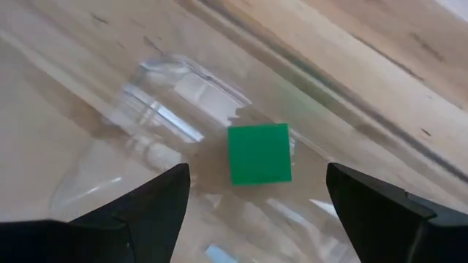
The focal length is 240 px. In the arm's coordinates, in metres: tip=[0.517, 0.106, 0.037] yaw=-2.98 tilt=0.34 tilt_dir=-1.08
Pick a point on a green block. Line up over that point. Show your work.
Green block: at (259, 142)
Where the gripper would land: (262, 165)
Gap right in the image ≈ -0.002 m
Gap up in the image ≈ 0.012 m
Image right, in the arm's axes = (cos(yaw), sin(yaw)) = (cos(-2.98), sin(-2.98)) = (-0.987, -0.161)
Image up, in the arm's axes = (-sin(yaw), cos(yaw)) = (0.161, -0.987)
Move = gap right × image right + gap up × image up = -0.002 × (-0.987, -0.161) + 0.012 × (0.161, -0.987) = (0.004, -0.012) m
New position = tip + move = (0.517, 0.106) + (0.004, -0.012) = (0.521, 0.094) m
Length of the move = √(0.004² + (-0.012)²) = 0.013 m
Lined up to begin with (within 0.02 m)? 0.013 < 0.02, so yes
